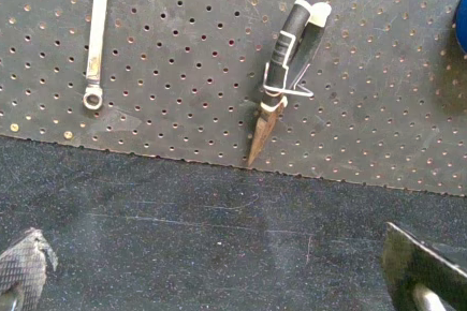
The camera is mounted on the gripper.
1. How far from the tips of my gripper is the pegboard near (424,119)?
354 mm
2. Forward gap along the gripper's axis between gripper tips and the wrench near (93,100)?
239 mm
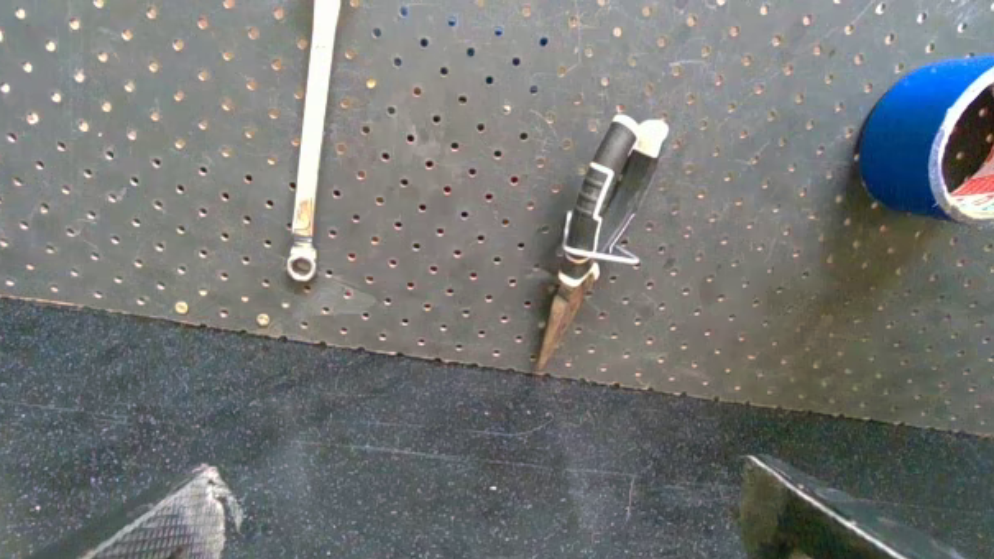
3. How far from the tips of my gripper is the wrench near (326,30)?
274 mm
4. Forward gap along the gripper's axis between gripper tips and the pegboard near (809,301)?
265 mm
